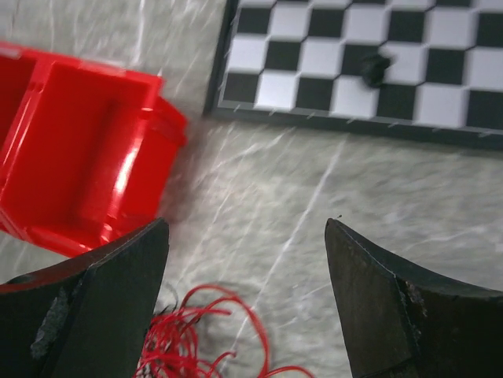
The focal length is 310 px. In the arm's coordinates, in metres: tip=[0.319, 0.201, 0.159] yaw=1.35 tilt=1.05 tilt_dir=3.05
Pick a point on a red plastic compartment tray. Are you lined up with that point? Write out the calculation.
Red plastic compartment tray: at (93, 139)
Where the gripper would land, going straight down: (289, 232)
Error right in the picture ~ -0.211 m
Error up in the picture ~ 0.099 m
Picture right, in the arm's axes = (cos(yaw), sin(yaw)) = (cos(1.35), sin(1.35)) = (0.219, 0.976)
Picture up, in the arm's axes = (-sin(yaw), cos(yaw)) = (-0.976, 0.219)
Move = error right * picture right + error up * picture up = -0.211 * (0.219, 0.976) + 0.099 * (-0.976, 0.219) = (-0.143, -0.184) m
Target = tip + move = (0.319, 0.201) + (-0.143, -0.184) = (0.176, 0.017) m
Distance to move = sqrt((-0.143)**2 + (-0.184)**2) = 0.233 m
Lined up (within 0.02 m)? 0.233 >= 0.02, so no
